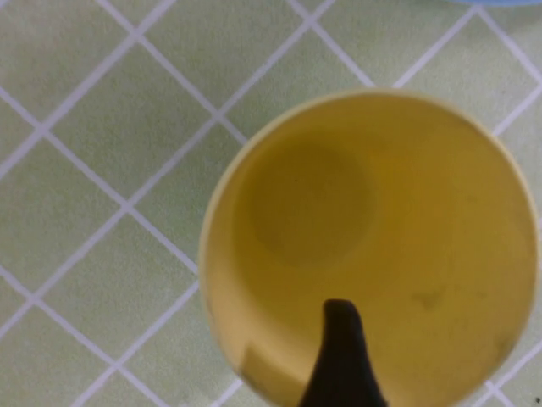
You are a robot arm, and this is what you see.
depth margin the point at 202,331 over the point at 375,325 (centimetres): 5.5
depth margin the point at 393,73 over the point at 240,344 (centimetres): 7.6
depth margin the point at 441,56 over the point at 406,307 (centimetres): 4.9
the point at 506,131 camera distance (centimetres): 20.3
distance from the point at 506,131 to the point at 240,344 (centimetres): 14.4
